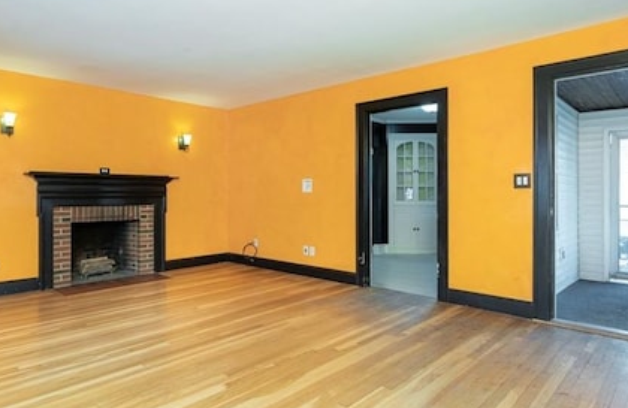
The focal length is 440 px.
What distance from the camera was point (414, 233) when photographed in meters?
8.61

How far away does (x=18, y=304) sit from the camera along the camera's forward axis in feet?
14.0

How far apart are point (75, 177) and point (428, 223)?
6173 millimetres

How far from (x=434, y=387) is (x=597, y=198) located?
5.11 m

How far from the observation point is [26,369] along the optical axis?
2.64 m

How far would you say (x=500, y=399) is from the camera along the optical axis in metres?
2.46

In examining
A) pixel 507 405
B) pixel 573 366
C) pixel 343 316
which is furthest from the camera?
pixel 343 316

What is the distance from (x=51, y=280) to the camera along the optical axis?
501 centimetres

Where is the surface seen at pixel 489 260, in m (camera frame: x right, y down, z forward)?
(1.70, 0.56, 4.44)

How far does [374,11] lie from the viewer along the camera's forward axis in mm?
3487

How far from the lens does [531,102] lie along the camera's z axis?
419cm

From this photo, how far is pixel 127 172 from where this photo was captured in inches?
231

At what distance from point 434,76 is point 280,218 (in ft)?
9.22

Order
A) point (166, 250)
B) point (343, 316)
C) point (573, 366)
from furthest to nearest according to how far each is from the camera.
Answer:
1. point (166, 250)
2. point (343, 316)
3. point (573, 366)

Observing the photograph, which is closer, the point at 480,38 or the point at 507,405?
the point at 507,405

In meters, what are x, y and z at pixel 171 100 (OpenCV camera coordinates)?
(-2.11, -1.51, 6.37)

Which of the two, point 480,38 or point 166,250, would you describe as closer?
point 480,38

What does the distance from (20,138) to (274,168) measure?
3.25 metres

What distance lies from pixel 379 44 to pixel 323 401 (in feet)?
10.6

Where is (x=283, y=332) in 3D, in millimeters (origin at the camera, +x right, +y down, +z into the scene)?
(-260, 1057, 3548)

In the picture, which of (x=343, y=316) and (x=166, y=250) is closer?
(x=343, y=316)

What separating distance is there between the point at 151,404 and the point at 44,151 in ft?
13.3

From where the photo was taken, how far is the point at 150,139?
20.1 feet
